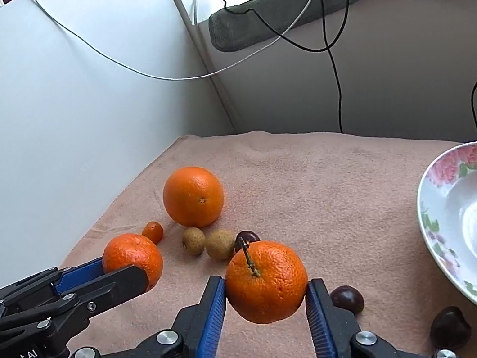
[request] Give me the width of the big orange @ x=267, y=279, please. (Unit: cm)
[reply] 3.4 centimeters wide.
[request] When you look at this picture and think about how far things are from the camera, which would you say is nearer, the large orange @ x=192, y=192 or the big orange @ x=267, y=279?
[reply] The nearer one is the big orange.
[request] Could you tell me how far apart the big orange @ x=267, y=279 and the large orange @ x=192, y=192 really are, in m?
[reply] Approximately 0.176 meters.
